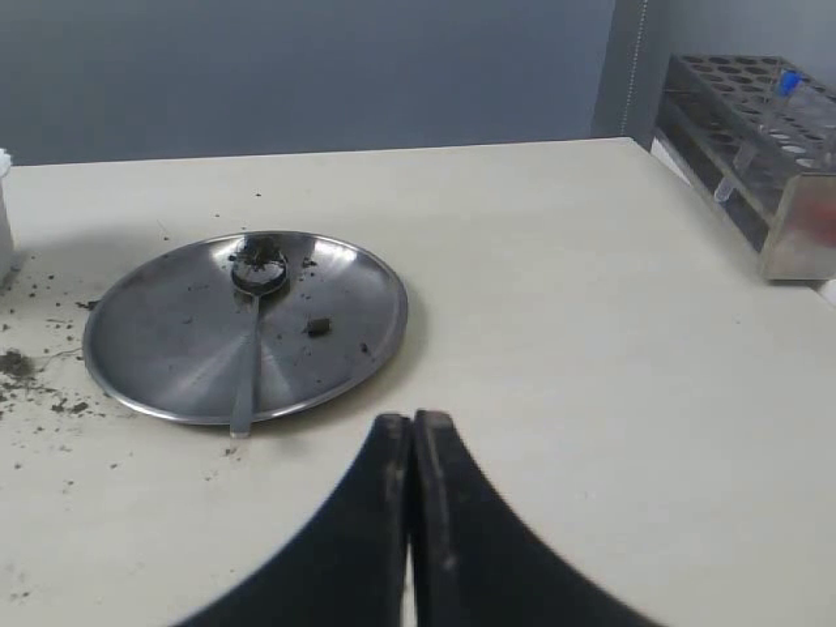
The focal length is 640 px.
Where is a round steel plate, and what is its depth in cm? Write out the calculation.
Position in the image: (171, 328)
Endpoints: (101, 386), (390, 269)
Size in the image = √((390 - 101)² + (386 - 269)²) = 312 px
Actual size ≈ 19.8 cm
Depth = focal length · actual size / size in the image = 640 · 19.8 / 312 = 40.6 cm
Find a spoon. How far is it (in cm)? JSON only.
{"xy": [250, 342], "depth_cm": 41.5}
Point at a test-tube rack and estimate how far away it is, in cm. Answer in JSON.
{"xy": [764, 149], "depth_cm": 47.9}
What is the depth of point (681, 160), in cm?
62.4
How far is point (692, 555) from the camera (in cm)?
30.3
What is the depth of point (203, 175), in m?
0.636
